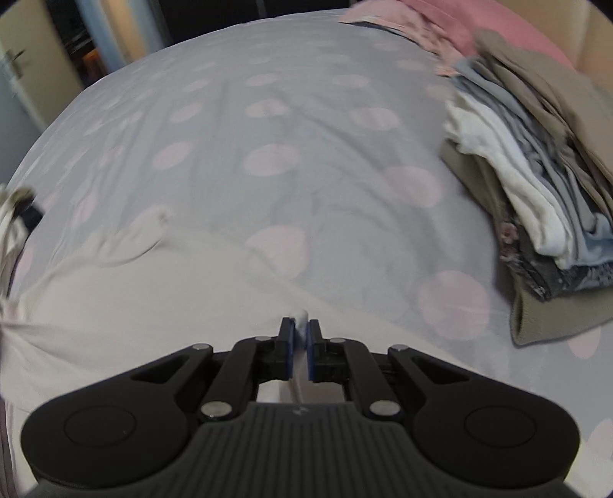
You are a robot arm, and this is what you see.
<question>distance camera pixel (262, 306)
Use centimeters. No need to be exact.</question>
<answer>Approximately 25 centimeters.</answer>
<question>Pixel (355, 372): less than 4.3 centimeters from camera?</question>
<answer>No</answer>
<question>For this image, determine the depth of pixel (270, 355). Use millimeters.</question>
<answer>Roughly 95 millimeters.</answer>
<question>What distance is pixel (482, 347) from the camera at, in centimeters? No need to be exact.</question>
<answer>The camera is 20 centimeters from pixel (482, 347).</answer>
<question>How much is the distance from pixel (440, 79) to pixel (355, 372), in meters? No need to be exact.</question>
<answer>~0.61 meters</answer>
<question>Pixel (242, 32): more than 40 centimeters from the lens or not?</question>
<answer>Yes</answer>
